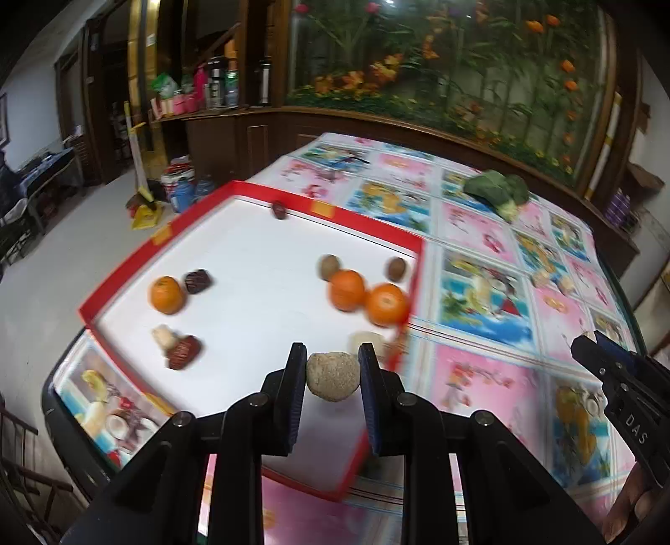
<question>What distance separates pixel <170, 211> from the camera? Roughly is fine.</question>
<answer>1680mm.</answer>
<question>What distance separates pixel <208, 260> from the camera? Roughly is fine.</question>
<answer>244mm.</answer>
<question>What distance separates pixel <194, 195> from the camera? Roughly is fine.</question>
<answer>1353mm.</answer>
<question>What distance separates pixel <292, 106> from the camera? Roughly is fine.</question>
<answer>1179mm.</answer>
